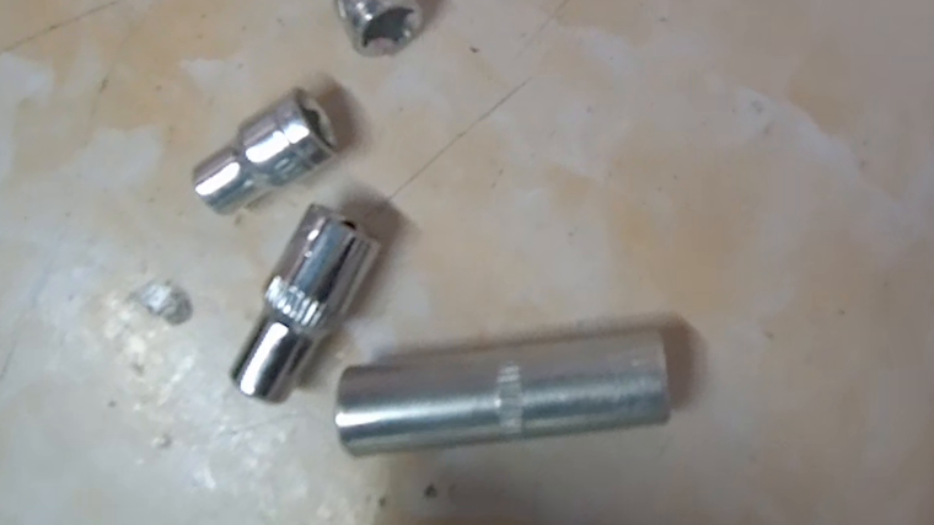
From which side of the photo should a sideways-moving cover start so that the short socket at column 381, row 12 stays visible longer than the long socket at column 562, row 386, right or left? Right
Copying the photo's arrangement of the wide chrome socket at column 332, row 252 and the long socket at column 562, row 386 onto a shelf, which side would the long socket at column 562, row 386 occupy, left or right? Right
